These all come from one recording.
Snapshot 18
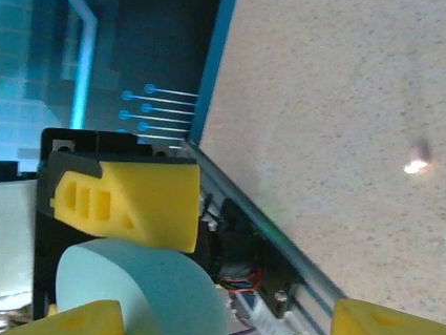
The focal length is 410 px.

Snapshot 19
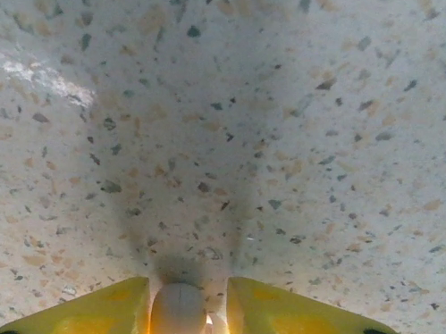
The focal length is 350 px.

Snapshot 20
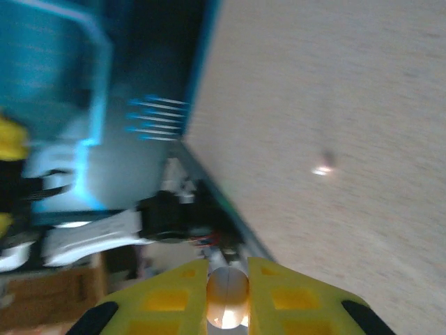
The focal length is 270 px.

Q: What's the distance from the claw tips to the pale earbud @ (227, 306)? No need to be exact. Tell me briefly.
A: Around 1 centimetre to the pale earbud @ (227, 306).
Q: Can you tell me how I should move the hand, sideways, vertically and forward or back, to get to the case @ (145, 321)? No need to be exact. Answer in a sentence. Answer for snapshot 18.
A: Move 2 centimetres to the left, 0 centimetres down and 0 centimetres forward.
